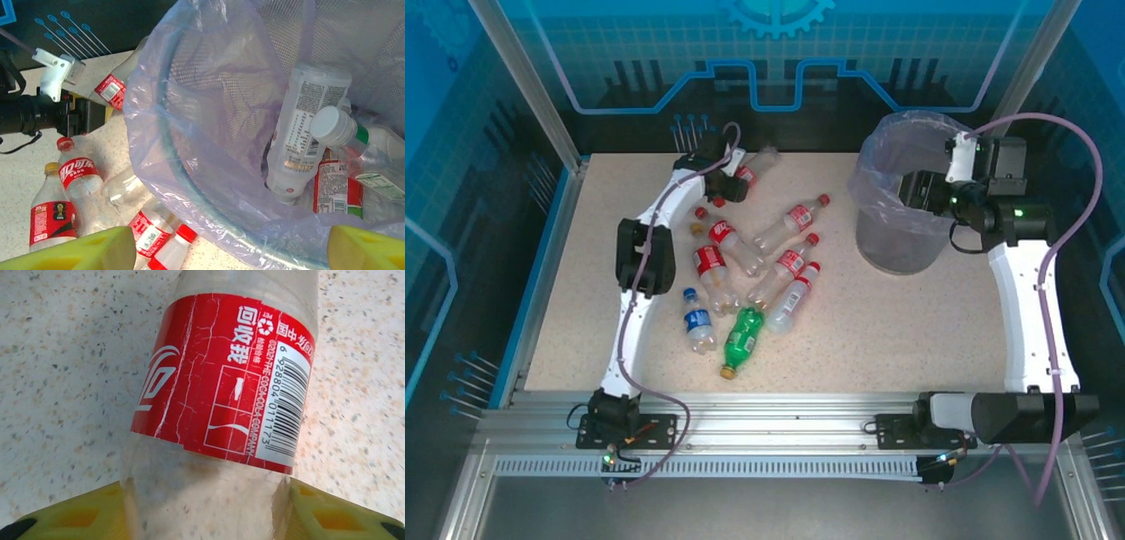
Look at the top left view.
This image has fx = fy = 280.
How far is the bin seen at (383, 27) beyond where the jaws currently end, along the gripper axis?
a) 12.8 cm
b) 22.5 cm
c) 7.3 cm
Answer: b)
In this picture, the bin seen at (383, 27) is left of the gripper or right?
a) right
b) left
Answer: a)
